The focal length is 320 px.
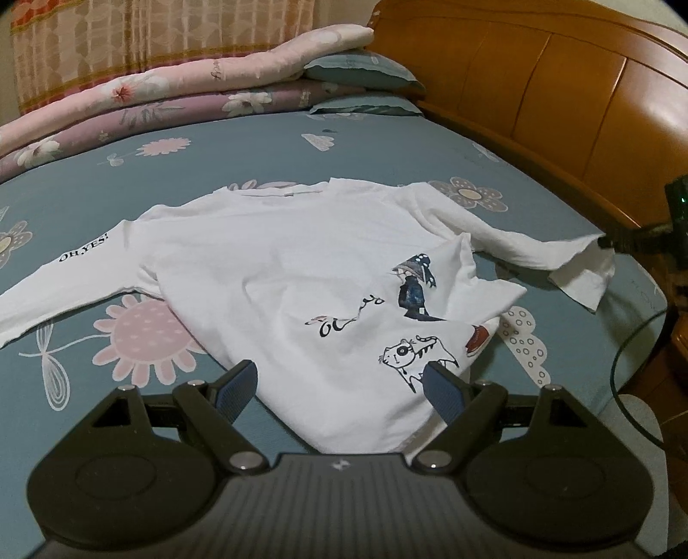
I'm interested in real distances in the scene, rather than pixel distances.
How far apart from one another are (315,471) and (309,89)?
115.6 cm

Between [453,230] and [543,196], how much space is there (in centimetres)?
41.3

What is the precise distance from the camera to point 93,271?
32.5 centimetres

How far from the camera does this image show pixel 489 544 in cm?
3.5

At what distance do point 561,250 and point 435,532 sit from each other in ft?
1.446

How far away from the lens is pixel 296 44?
833 millimetres

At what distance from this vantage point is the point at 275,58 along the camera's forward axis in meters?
0.824

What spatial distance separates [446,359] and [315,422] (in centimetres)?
10.2

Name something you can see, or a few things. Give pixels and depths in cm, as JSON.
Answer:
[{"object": "bed", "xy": [257, 142], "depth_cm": 69.2}, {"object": "white shirt", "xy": [280, 275], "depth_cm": 33.8}, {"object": "headboard", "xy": [559, 98], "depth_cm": 58.4}]

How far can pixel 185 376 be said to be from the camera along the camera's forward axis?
252 mm

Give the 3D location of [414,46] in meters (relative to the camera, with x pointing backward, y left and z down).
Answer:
(-1.037, -0.308, -1.029)

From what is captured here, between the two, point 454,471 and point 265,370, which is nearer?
point 454,471

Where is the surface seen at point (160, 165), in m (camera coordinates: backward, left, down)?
(-0.573, 0.388, -0.268)

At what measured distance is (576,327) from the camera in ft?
1.113

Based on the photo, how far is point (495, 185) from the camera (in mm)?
638

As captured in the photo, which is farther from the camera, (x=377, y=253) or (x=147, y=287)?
(x=377, y=253)

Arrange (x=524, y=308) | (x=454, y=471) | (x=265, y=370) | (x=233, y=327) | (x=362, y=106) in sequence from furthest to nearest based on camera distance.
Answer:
(x=362, y=106) > (x=524, y=308) > (x=233, y=327) > (x=265, y=370) > (x=454, y=471)

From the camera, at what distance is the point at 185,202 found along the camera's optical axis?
0.464 meters
